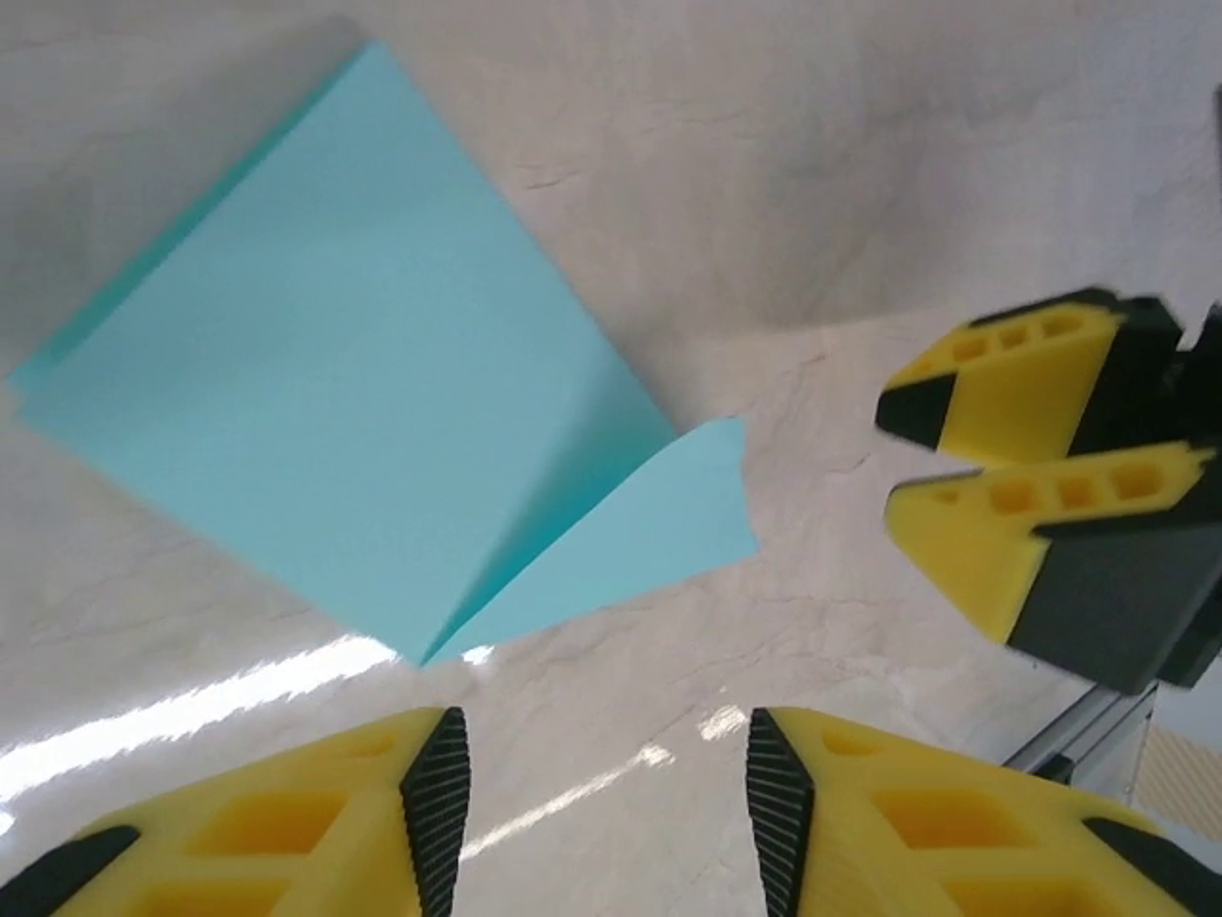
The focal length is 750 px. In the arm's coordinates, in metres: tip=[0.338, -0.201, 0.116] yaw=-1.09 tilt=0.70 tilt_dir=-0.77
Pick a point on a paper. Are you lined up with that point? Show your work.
Paper: at (350, 377)
Spot straight below the gripper: (332, 539)
Offset right in the image ≈ 0.008 m
Offset up in the image ≈ 0.035 m
Image right, in the arm's axes = (cos(yaw), sin(yaw)) = (cos(-1.09), sin(-1.09)) = (0.462, -0.887)
Image up, in the arm's axes = (-sin(yaw), cos(yaw)) = (0.887, 0.462)
Move = offset right × image right + offset up × image up = 0.008 × (0.462, -0.887) + 0.035 × (0.887, 0.462) = (0.035, 0.009) m
Target = tip + move = (0.338, -0.201) + (0.035, 0.009) = (0.373, -0.192) m
Length of the move = √(0.035² + 0.009²) = 0.036 m
Lined up (within 0.02 m)? 0.036 ≥ 0.02, so no
